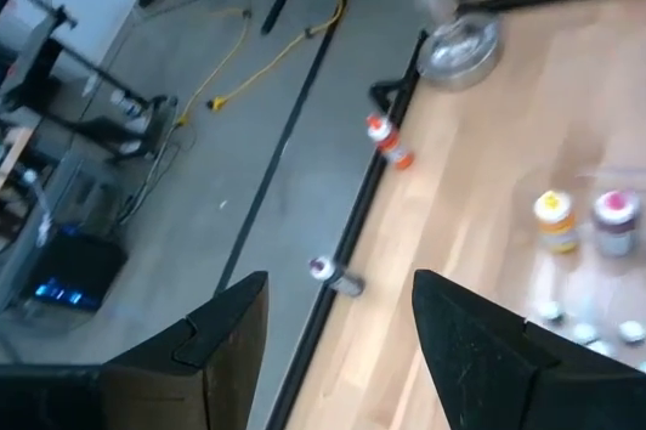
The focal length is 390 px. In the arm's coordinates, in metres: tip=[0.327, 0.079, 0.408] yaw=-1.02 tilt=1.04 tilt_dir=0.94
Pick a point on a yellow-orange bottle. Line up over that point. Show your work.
Yellow-orange bottle: pixel (556, 224)
Spot straight below the gripper: (539, 424)
Gap right in the picture ≈ 0.077 m
Gap up in the picture ≈ 0.169 m
Picture right, in the arm's axes = (cos(yaw), sin(yaw)) = (cos(-1.02), sin(-1.02)) = (0.523, -0.852)
Picture up, in the arm's axes = (-sin(yaw), cos(yaw)) = (0.852, 0.523)
Move = gap right · picture right + gap up · picture up = 0.077 · (0.523, -0.852) + 0.169 · (0.852, 0.523) = (0.184, 0.023) m
New position = tip + move = (0.327, 0.079) + (0.184, 0.023) = (0.511, 0.102) m
Length of the move = √(0.184² + 0.023²) = 0.185 m
Lined up before moving (within 0.02 m)? 0.185 ≥ 0.02, so no
